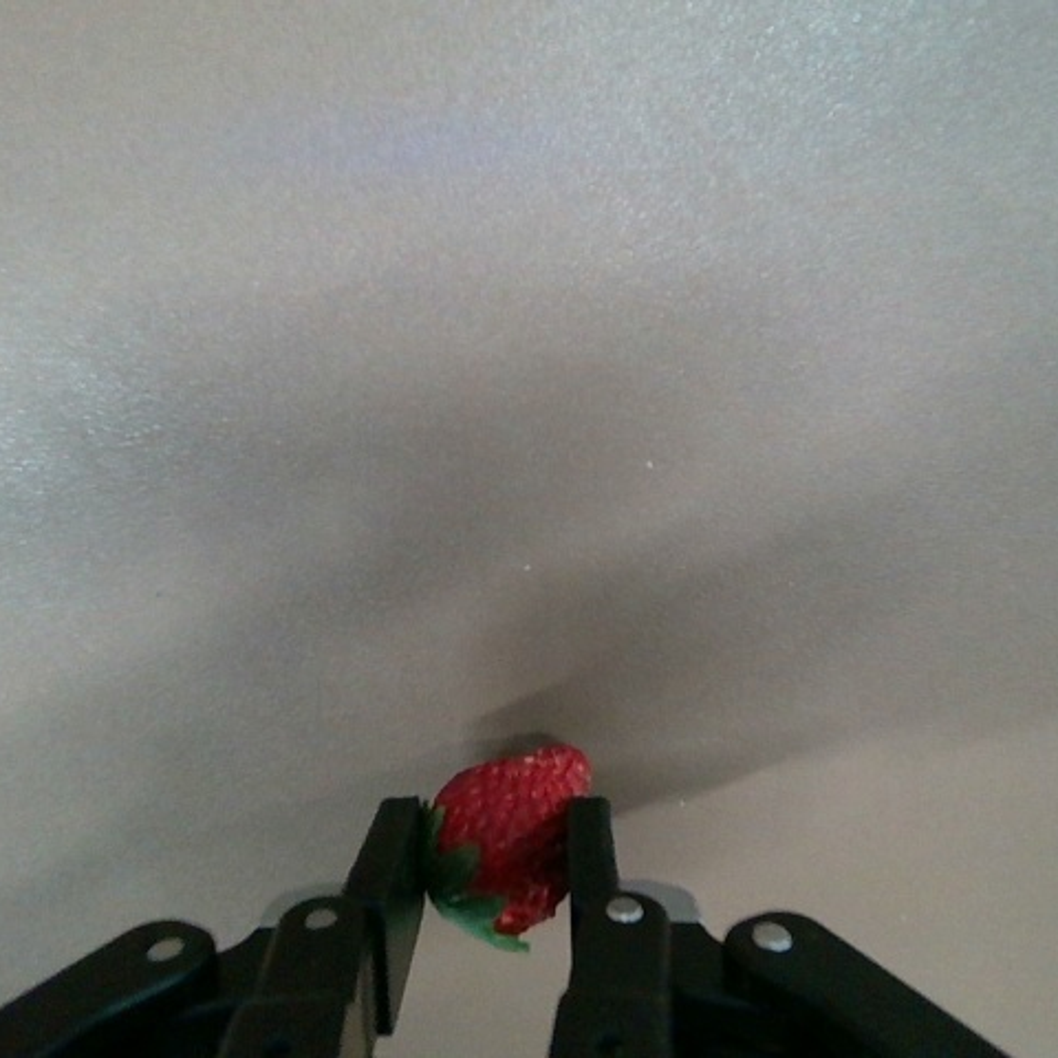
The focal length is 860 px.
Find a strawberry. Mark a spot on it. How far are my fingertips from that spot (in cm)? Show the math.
Where the fingertips would meet: at (493, 843), depth ≈ 16.4 cm
Strawberry: at (497, 821), depth ≈ 14.8 cm
Forward = object depth - fingertip depth = 14.8 - 16.4 = -1.6 cm
Right of the fingertips ≈ 0.2 cm
Down from the fingertips ≈ -1.0 cm
Total distance = sqrt(forward^2 + right^2 + down^2) = sqrt((-1.6)^2 + 0.2^2 + (-1.0)^2) = 1.9 cm
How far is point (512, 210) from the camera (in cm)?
14.3
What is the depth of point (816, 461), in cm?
15.7
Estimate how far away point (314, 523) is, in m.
0.161
